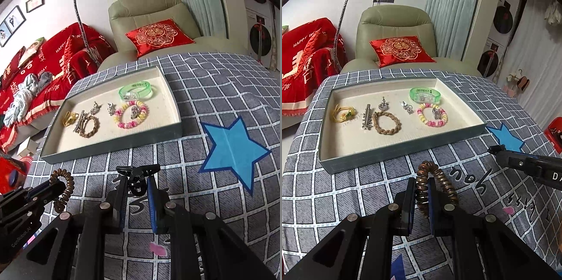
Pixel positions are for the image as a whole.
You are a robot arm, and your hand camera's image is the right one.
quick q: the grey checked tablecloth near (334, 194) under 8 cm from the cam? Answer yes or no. No
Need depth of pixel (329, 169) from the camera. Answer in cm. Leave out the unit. 14.6
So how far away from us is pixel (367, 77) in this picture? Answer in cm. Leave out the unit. 38.2
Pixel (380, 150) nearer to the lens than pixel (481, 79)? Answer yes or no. Yes
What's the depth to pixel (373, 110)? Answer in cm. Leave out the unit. 25.5
